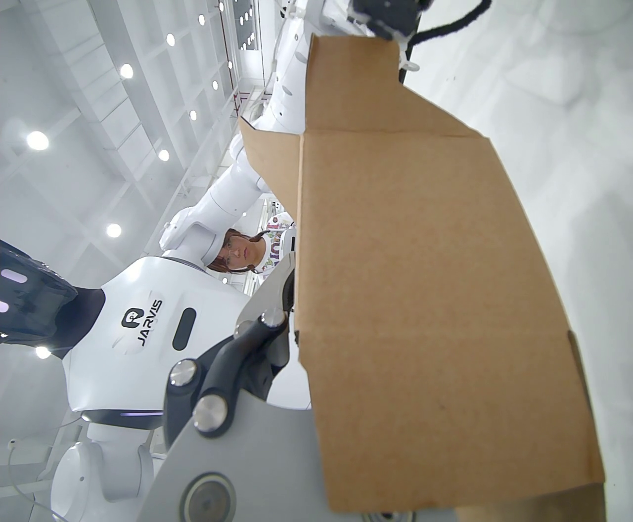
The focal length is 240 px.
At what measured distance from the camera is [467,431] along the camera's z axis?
0.053 m

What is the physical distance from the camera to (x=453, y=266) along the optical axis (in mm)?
68

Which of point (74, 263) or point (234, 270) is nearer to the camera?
point (234, 270)

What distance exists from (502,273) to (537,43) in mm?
262

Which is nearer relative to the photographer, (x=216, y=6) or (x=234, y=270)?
(x=234, y=270)

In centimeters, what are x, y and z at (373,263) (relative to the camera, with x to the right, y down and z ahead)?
(1.9, 0.3, 6.8)

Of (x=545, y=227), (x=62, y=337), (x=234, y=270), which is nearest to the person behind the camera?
(x=545, y=227)

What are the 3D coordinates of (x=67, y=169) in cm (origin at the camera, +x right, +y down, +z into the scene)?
(-377.9, -132.1, 343.9)

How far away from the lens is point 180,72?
4867mm

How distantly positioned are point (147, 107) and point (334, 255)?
6.010 m

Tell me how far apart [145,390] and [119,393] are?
35 millimetres

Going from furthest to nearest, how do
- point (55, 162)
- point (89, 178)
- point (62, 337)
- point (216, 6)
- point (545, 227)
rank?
1. point (216, 6)
2. point (89, 178)
3. point (55, 162)
4. point (62, 337)
5. point (545, 227)

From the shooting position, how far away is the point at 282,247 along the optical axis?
3.061 feet

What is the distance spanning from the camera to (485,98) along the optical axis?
246 millimetres

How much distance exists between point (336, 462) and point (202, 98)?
7358mm

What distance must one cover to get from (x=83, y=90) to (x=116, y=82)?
687 millimetres

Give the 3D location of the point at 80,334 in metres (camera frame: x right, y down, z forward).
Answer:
(-0.369, 0.132, 0.361)

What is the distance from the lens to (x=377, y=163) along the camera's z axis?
8.9cm

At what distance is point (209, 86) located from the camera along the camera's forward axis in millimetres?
5772

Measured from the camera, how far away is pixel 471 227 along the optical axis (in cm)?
7.5

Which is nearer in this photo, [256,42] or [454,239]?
[454,239]

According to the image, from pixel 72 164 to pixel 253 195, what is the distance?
489.1 cm

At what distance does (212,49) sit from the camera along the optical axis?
5477mm
